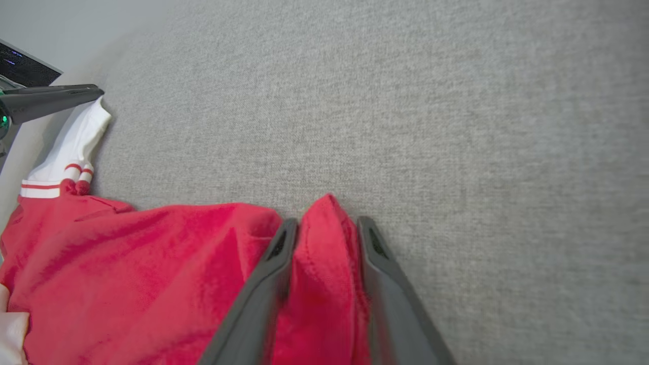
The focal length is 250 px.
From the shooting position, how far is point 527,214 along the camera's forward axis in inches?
3.01

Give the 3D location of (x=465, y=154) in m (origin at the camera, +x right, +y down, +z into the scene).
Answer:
(0.050, -0.009, 0.088)

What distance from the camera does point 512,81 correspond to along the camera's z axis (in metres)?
0.09

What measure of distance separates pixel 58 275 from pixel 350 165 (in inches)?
7.98

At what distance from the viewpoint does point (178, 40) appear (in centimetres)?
21.3

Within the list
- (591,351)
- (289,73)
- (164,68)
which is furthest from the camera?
(164,68)

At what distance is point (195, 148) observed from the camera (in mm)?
151

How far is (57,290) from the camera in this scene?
0.15 metres

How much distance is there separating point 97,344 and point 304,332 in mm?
121

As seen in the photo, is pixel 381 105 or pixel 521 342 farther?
pixel 381 105

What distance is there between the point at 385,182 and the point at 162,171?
0.462 ft

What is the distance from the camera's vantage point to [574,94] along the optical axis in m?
0.08

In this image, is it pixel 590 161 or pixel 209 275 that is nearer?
pixel 590 161

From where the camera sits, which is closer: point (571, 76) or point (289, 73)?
point (571, 76)

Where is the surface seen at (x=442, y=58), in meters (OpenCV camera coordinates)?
(0.049, -0.051, 0.102)

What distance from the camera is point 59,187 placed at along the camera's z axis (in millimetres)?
183

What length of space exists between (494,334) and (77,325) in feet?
0.66

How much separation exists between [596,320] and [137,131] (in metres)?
0.26

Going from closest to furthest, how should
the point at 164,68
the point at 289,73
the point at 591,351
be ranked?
the point at 591,351
the point at 289,73
the point at 164,68

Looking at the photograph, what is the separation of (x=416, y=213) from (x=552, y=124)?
0.05 m

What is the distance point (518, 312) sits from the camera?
72mm

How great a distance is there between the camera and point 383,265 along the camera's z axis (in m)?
0.07

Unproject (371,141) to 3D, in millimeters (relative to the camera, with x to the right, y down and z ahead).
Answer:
(20, -17, 104)
